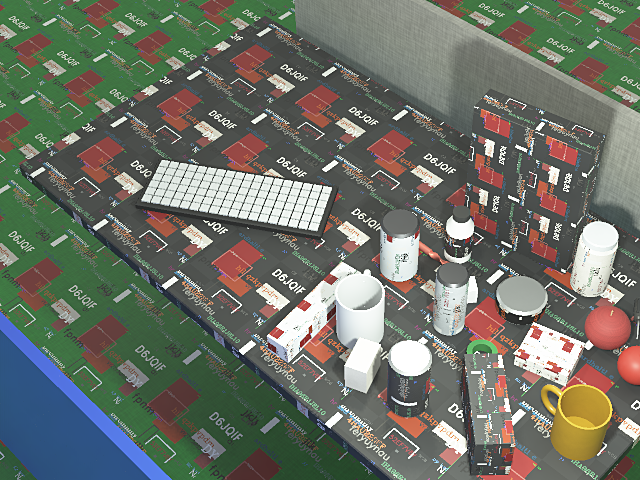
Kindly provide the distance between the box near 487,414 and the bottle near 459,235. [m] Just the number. 0.37
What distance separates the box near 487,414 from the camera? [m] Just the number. 1.52
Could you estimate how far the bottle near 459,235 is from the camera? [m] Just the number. 1.78
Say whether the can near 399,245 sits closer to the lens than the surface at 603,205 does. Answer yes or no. Yes.
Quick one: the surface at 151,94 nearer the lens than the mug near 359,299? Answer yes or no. No.
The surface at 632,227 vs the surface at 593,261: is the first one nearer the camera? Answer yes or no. No.
